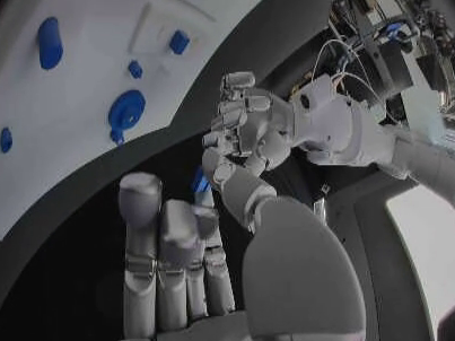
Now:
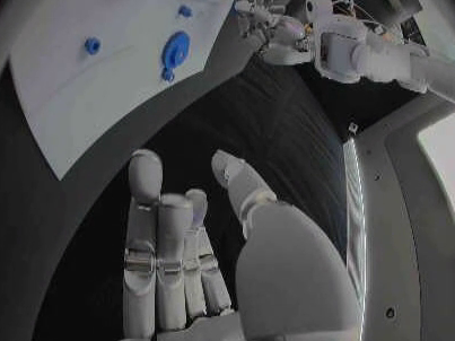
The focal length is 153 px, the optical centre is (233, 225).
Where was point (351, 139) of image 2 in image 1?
[322, 199]
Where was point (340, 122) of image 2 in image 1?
[313, 182]
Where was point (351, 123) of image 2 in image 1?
[324, 184]
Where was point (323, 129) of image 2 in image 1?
[296, 187]
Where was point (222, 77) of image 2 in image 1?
[195, 130]
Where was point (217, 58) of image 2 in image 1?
[187, 113]
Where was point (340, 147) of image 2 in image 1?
[311, 205]
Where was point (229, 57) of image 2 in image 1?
[204, 111]
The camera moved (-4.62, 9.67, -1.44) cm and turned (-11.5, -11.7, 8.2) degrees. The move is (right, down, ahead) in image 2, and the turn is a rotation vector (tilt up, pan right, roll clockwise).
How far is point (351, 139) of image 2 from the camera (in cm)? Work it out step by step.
In image 1: (322, 199)
Lens distortion: too large to triangulate
Depth ≈ 223.3 cm
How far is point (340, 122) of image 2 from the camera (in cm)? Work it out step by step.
In image 1: (313, 182)
Lens distortion: too large to triangulate
Depth ≈ 225.6 cm
